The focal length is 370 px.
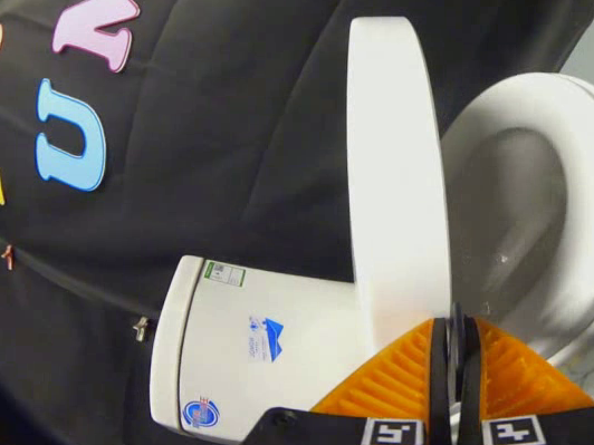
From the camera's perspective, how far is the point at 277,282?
1.918 feet

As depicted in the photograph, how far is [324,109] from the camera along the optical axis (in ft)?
2.661

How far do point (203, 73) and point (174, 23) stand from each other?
16.0cm

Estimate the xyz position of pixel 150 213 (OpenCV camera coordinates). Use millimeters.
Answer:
(-438, -12, 1010)

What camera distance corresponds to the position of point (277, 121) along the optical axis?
0.833 meters

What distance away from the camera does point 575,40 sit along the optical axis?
0.621 metres

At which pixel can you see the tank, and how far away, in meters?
(231, 348), 0.472 meters

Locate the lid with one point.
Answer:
[395, 170]

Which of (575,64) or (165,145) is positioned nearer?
(575,64)

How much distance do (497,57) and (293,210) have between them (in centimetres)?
69.1

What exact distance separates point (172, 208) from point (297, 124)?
0.445 meters

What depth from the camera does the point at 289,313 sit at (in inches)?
20.88

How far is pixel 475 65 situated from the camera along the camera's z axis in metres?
0.713

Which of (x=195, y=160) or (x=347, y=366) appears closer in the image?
(x=347, y=366)

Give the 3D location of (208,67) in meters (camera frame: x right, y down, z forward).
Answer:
(-0.235, -0.379, 0.762)

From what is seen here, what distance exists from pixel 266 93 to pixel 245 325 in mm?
566

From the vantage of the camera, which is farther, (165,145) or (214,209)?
(214,209)

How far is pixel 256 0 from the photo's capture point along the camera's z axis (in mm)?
662

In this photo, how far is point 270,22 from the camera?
27.27 inches
